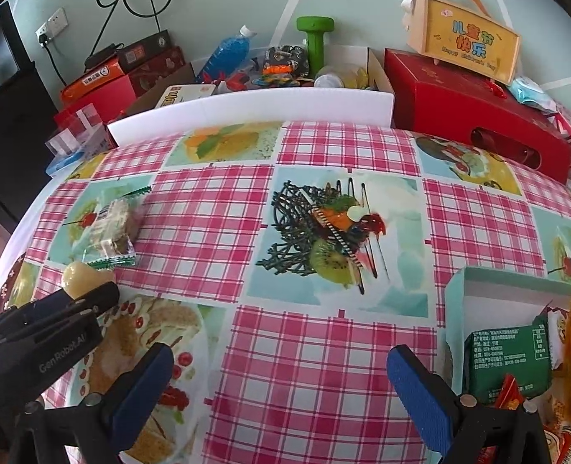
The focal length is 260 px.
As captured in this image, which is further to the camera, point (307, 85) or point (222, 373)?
point (307, 85)

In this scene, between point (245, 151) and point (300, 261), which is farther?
point (245, 151)

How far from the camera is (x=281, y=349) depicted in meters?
0.133

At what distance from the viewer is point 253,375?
125 millimetres

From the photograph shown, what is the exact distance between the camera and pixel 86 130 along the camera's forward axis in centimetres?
42.4

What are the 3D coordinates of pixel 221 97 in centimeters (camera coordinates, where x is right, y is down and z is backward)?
(-7.4, -16.6, -27.5)

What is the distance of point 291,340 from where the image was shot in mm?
136

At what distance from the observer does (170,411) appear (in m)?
0.112

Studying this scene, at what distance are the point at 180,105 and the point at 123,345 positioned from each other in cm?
28.6

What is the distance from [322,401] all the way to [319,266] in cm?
8.3

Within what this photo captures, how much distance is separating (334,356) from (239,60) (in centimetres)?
54.3

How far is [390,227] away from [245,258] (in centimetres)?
10.5

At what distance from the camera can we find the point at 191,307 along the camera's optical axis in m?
0.154

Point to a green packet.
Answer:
(507,359)

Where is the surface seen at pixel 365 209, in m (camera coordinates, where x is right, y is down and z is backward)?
(0.059, -0.018, -0.185)

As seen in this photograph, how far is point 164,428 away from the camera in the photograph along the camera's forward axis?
0.344 feet

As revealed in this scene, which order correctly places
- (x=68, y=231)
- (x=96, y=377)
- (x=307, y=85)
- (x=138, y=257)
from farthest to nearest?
(x=307, y=85)
(x=68, y=231)
(x=138, y=257)
(x=96, y=377)

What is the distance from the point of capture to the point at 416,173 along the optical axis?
198 mm
